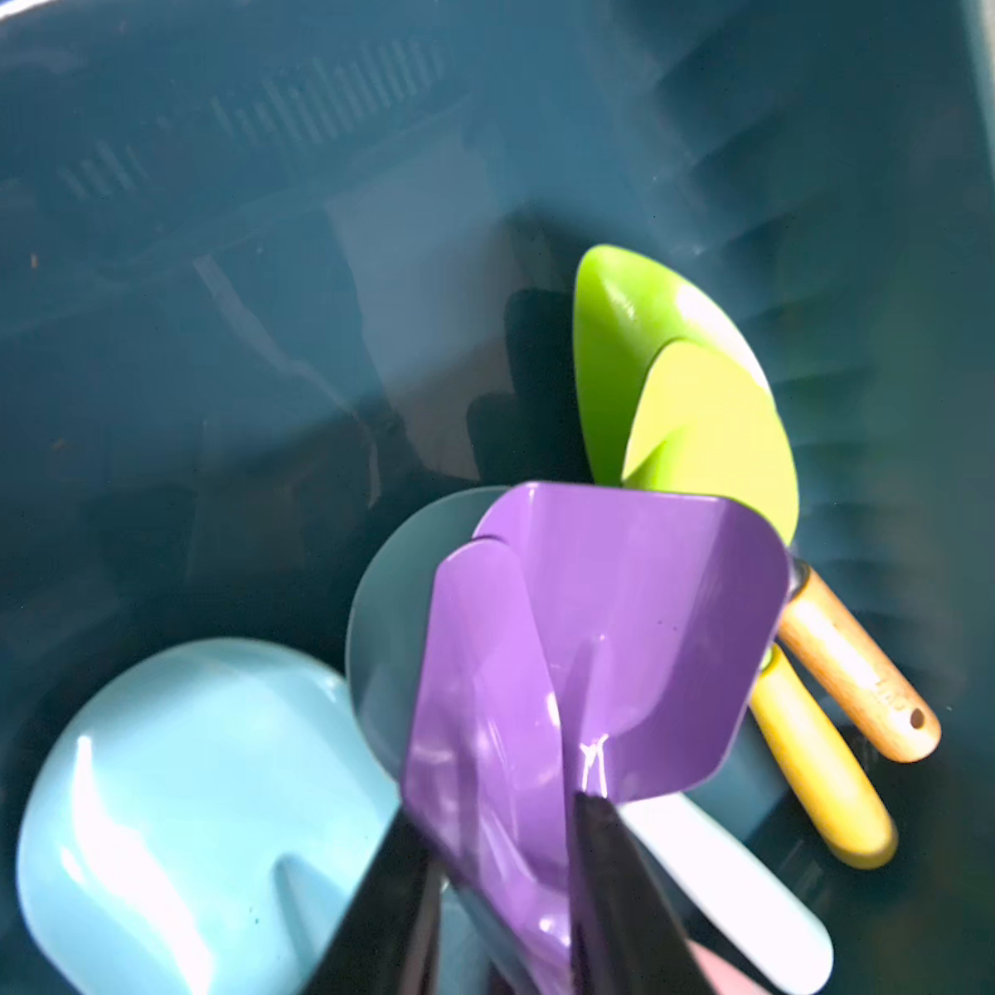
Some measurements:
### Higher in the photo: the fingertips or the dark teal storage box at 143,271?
the dark teal storage box at 143,271

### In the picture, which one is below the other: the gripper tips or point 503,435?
the gripper tips

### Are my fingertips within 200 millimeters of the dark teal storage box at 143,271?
yes

